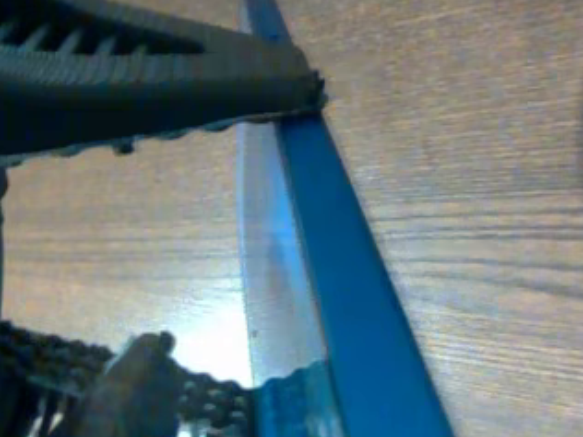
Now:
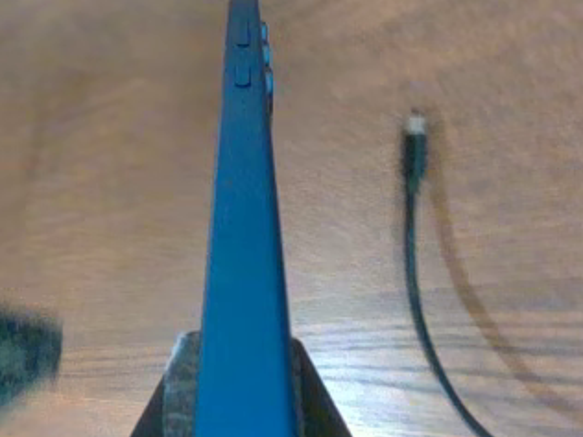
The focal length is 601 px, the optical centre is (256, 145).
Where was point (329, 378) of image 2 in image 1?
[434, 275]
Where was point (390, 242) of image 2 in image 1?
[576, 91]
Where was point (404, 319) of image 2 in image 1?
[578, 201]
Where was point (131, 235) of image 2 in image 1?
hidden
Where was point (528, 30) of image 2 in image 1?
out of view
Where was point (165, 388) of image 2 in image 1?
on the gripper
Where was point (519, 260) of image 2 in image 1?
out of view
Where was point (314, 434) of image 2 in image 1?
on the gripper
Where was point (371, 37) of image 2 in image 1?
out of view
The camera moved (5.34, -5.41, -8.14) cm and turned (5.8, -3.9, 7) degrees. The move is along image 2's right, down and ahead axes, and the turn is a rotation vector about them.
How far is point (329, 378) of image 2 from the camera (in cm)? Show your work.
In image 1: (434, 275)
Lens distortion: small
Corrected for the turn = (434, 275) rotated by (-5.8, 3.9, -7) degrees = (504, 317)
Shift in x = 504 − 329 = 175 px
Pixels from centre = 504 − 256 = 248 px
Depth = (focal length × move right − pixels from centre × move ahead) ÷ shift = (601 × 5.34 − 248 × (-8.14)) ÷ 175 = (3209.34 − (-2018.72)) ÷ 175 = 5228.06 ÷ 175 = 29.9 cm
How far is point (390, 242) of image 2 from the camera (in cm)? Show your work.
In image 1: (576, 91)
Lens distortion: small
Corrected for the turn = (576, 91) rotated by (-5.8, 3.9, -7) degrees = (622, 109)
Shift in x = 622 − 390 = 232 px
Pixels from centre = 622 − 256 = 366 px
Depth = (focal length × move right − pixels from centre × move ahead) ÷ shift = (601 × 5.34 − 366 × (-8.14)) ÷ 232 = (3209.34 − (-2979.24)) ÷ 232 = 6188.58 ÷ 232 = 26.7 cm
